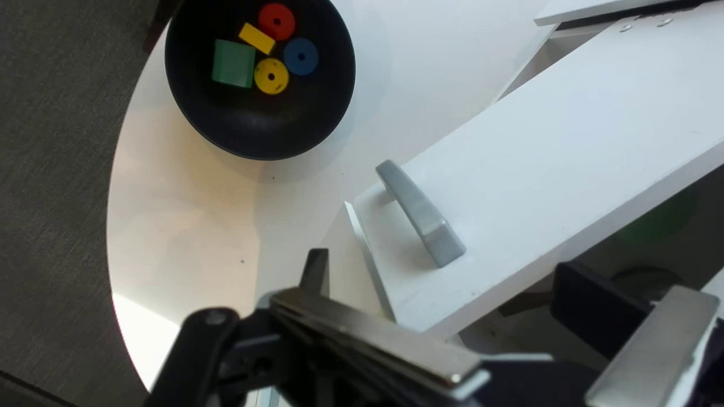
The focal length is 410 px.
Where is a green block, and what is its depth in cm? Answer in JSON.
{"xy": [233, 64], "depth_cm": 40.2}
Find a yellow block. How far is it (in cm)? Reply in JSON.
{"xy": [257, 38], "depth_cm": 39.9}
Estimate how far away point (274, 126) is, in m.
0.438
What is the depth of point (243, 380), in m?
0.112
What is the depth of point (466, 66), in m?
0.471
